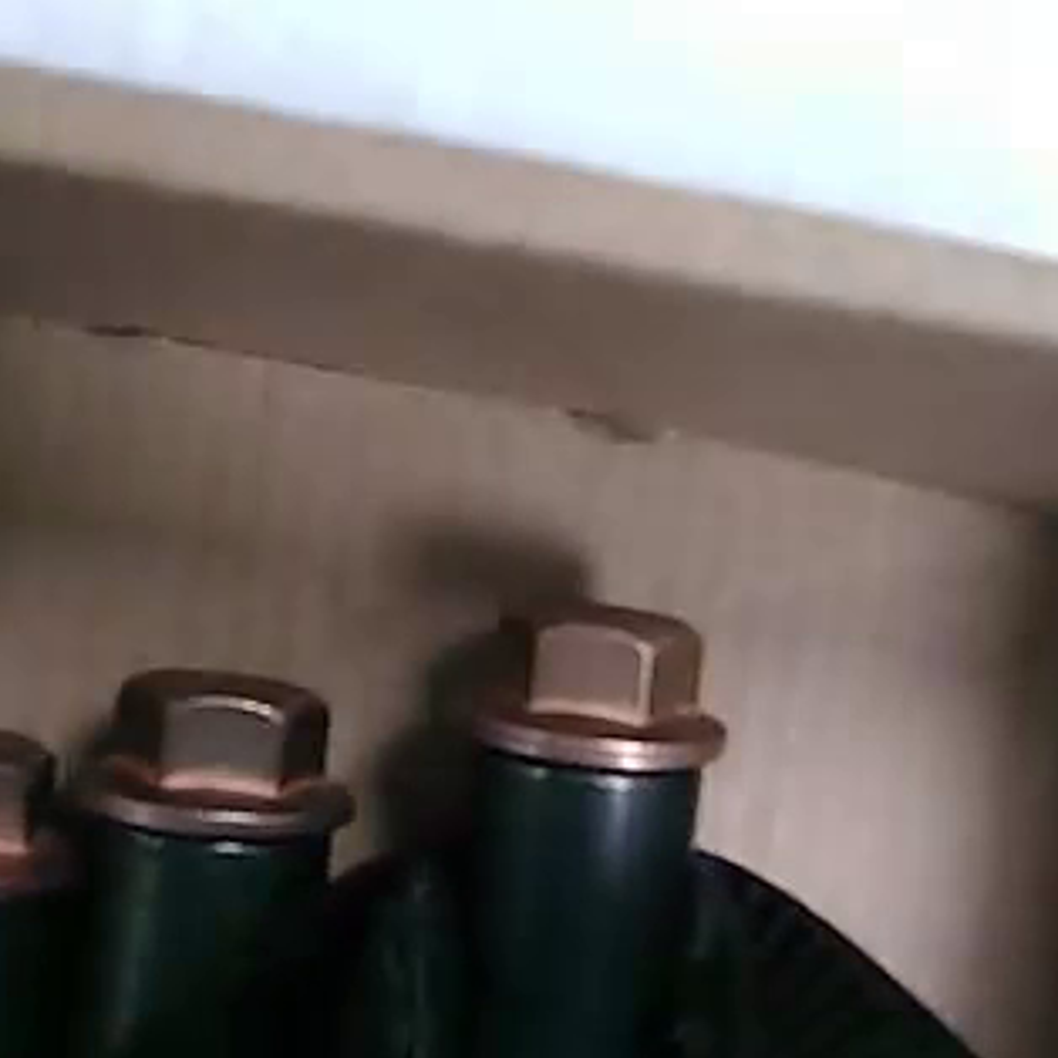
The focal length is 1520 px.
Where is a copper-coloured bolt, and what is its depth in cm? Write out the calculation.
Location: (210, 753)
Endpoints: (96, 754), (325, 754)
Span in the image = 325 - 96 = 229 px
True span: about 1.8 cm
Distance = focal length * true span / span in the image = 1520 * 1.8 / 229 = 11.9 cm
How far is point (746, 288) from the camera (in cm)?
8.1
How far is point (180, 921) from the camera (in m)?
0.112
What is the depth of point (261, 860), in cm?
11.2
